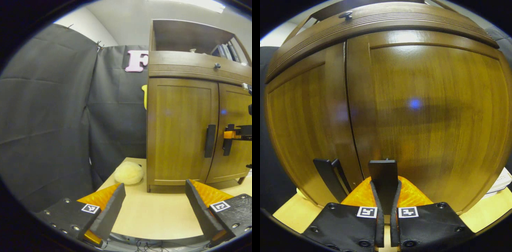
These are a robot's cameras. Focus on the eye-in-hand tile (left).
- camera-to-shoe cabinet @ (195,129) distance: 38.2 cm.
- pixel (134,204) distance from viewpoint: 45.5 cm.
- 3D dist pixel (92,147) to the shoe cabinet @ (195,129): 93.7 cm.
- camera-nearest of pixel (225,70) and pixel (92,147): Pixel (225,70).
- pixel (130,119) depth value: 99.8 cm.
